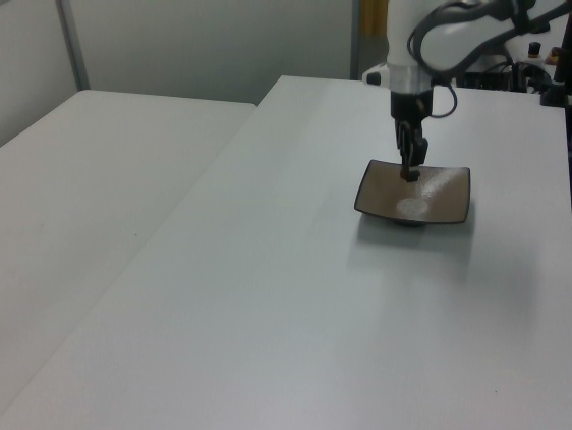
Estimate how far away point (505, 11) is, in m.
0.89
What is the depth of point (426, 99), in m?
1.11
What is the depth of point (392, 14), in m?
1.05
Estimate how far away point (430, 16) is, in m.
1.03
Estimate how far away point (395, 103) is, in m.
1.13
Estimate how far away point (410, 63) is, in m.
1.07
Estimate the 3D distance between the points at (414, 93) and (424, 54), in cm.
15.0
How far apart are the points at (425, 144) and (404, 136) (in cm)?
5.2
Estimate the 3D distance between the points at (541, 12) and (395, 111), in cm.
31.2
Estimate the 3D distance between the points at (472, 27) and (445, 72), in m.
0.08
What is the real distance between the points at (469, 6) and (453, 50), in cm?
10.2
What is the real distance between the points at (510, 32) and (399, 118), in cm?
26.9
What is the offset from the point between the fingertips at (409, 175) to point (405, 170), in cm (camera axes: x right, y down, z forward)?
-0.5, -1.1, 1.1
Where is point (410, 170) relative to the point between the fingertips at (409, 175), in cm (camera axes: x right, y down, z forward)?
-0.8, -0.6, -3.7
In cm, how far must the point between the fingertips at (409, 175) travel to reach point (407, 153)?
6.7
